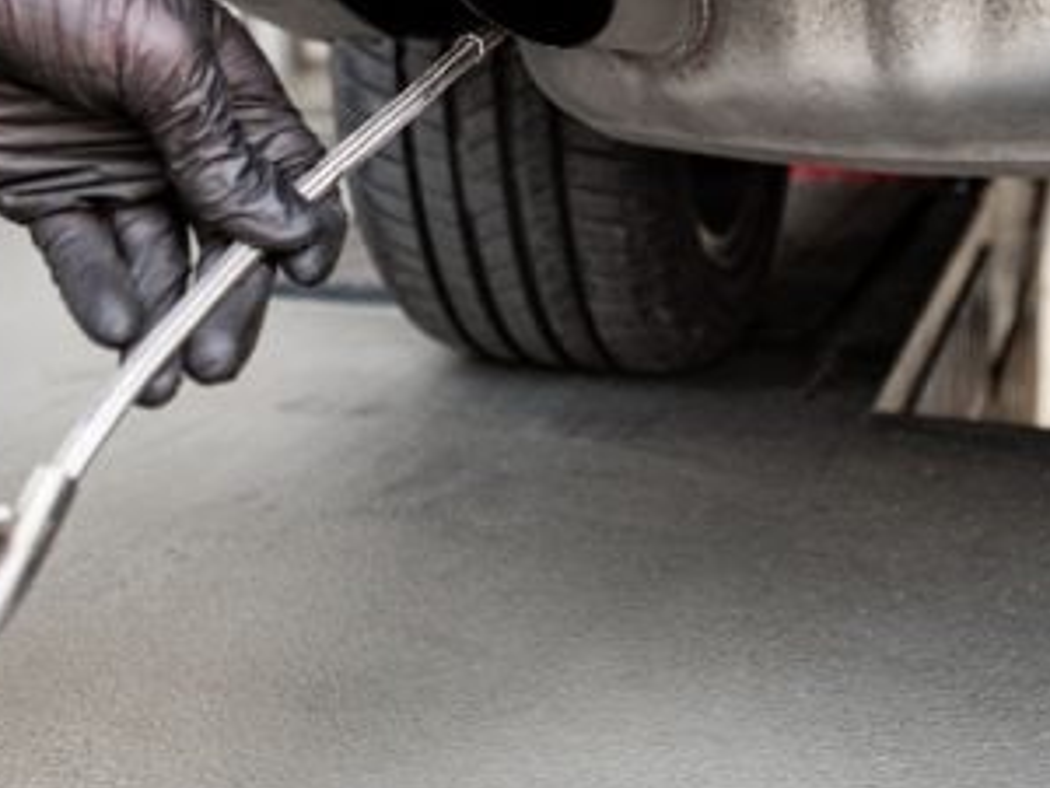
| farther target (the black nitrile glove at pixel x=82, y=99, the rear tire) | The rear tire |
